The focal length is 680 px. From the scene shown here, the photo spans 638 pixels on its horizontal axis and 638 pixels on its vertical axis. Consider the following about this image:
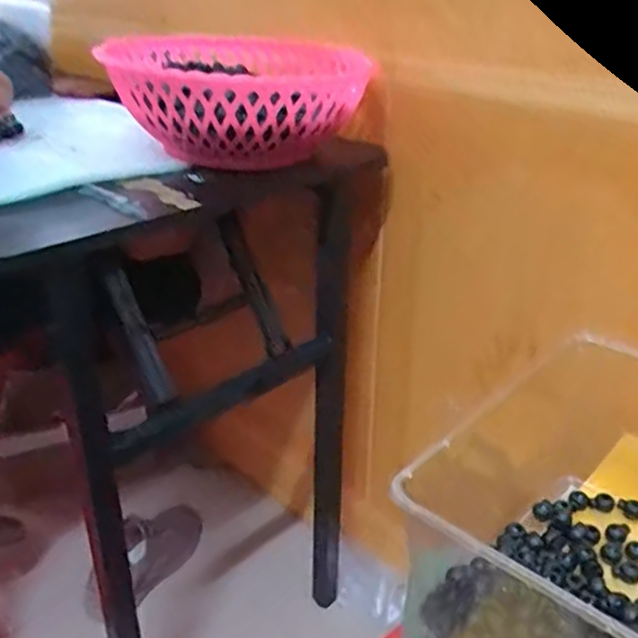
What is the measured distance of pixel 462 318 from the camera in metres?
0.864

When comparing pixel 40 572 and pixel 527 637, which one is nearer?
pixel 527 637

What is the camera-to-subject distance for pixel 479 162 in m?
0.783

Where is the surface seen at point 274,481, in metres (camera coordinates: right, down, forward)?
(-0.082, 0.299, 1.253)

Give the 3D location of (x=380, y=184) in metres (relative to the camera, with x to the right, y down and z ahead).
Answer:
(0.078, -0.170, 0.858)

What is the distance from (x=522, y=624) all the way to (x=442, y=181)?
51.9cm

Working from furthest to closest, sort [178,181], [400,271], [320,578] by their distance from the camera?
[320,578]
[400,271]
[178,181]

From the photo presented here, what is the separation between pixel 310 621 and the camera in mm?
1116

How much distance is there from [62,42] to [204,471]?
815 millimetres

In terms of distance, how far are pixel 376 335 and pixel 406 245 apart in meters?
0.154

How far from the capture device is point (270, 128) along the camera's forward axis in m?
0.697

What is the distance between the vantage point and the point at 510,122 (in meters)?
0.730

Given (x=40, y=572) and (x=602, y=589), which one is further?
(x=40, y=572)

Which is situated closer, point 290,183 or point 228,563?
point 290,183

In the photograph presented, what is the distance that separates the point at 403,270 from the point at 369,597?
1.858ft

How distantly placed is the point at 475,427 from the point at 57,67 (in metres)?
1.077

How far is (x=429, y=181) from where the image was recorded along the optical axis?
0.843m

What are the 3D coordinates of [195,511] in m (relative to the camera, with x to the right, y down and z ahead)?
(-0.218, 0.341, 1.201)

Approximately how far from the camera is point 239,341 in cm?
84.0

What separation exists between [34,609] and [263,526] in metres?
0.417

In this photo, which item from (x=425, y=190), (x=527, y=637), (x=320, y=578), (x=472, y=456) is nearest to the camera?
(x=527, y=637)

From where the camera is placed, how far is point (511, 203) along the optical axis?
2.542 ft

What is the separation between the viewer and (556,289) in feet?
2.519
